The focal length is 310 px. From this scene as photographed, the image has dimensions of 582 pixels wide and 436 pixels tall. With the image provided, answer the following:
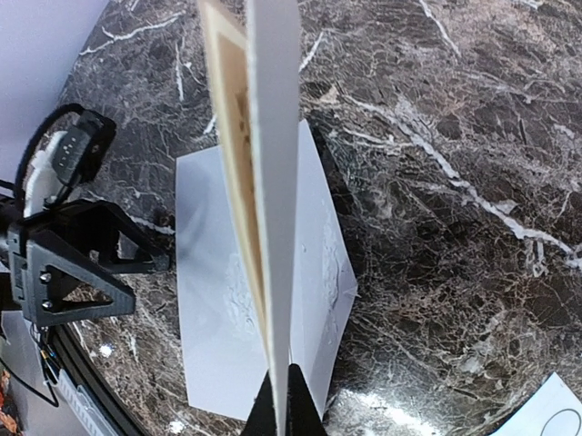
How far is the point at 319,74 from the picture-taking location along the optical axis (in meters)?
0.213

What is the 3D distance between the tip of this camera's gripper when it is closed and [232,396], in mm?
152

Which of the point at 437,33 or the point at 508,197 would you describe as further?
the point at 437,33

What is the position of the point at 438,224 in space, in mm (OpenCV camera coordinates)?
(92, 4, 168)

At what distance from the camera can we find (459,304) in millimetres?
157

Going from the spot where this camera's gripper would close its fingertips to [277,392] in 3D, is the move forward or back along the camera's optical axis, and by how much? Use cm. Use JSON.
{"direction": "back", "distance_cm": 2.1}

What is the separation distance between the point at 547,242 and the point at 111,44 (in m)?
0.548

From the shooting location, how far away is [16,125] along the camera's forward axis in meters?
0.419

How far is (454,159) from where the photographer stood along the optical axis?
0.167 m

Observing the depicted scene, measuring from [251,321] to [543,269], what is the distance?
19.4 cm

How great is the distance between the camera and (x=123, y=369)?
275 millimetres

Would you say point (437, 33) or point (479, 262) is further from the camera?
point (437, 33)

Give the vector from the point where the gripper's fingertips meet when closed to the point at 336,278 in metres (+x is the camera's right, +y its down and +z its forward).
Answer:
(0.033, -0.014, 0.097)

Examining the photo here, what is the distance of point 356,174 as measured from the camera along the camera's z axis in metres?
0.194

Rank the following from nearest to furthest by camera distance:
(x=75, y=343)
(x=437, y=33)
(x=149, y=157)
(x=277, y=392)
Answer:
(x=277, y=392)
(x=437, y=33)
(x=149, y=157)
(x=75, y=343)

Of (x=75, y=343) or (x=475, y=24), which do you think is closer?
(x=475, y=24)

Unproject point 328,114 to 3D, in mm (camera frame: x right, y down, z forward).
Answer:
(32, -72, 206)

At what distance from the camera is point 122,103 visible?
32.3cm

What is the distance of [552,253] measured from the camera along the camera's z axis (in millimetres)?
134

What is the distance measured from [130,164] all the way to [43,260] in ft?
0.547

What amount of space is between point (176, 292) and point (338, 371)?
0.146m

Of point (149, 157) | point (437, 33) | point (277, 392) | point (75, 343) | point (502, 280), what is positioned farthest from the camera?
point (75, 343)

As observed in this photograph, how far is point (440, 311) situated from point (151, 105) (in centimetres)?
31.8

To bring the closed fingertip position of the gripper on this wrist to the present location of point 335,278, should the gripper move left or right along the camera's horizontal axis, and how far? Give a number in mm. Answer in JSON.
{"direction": "right", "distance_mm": 33}

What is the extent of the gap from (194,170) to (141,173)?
7.4 cm

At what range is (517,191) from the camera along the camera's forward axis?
14.7 cm

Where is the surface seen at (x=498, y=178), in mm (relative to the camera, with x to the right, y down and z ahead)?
(128, -24, 153)
